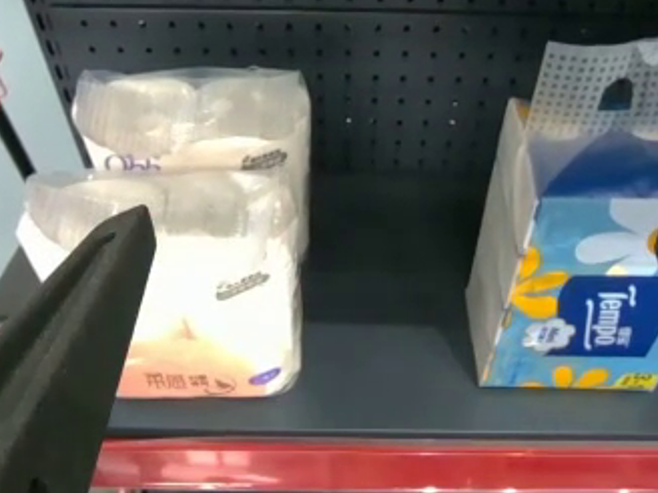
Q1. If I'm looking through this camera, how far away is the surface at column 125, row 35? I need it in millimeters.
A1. 557mm

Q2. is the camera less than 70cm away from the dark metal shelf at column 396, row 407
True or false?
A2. true

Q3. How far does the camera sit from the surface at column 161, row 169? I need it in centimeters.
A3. 44.8cm

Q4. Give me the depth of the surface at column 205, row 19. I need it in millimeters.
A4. 540mm

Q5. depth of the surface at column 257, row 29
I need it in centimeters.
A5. 54.3cm

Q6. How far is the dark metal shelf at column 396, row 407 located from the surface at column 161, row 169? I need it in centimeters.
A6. 23.7cm

